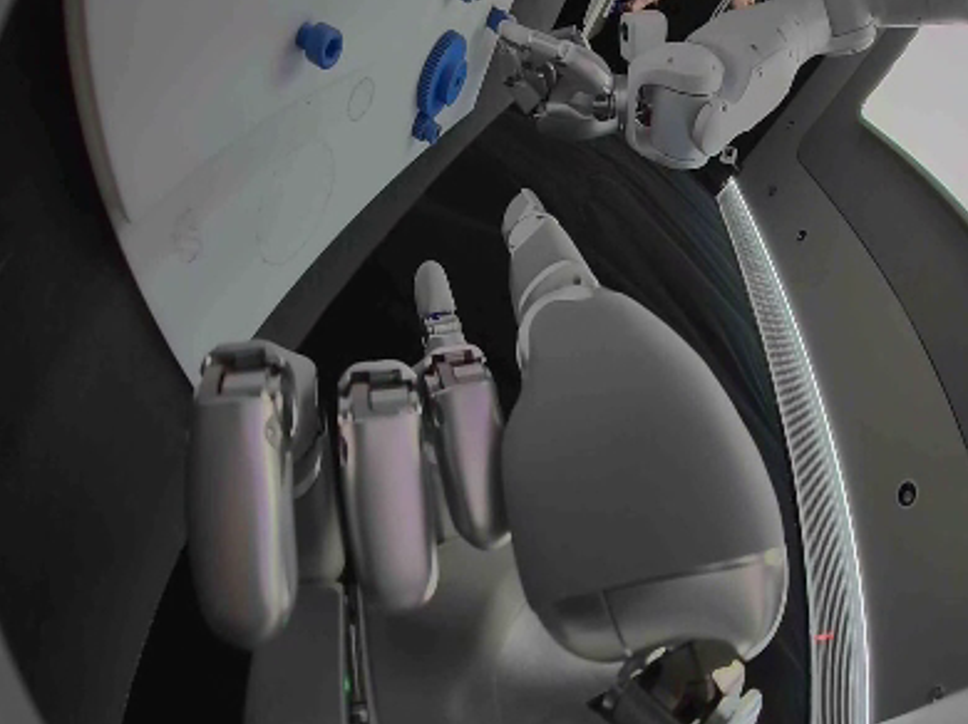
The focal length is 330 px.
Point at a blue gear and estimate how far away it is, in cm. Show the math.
Pixel: (443, 78)
Endpoints: (427, 116), (459, 35)
Size in pixels = sqrt((459 - 427)^2 + (116 - 35)^2) = 87 px
Physical size ≈ 5.9 cm
Depth = focal length * physical size / size in pixels = 330 * 5.9 / 87 = 22.4 cm
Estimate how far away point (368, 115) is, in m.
0.182
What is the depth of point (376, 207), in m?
0.292
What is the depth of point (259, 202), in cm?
12.3
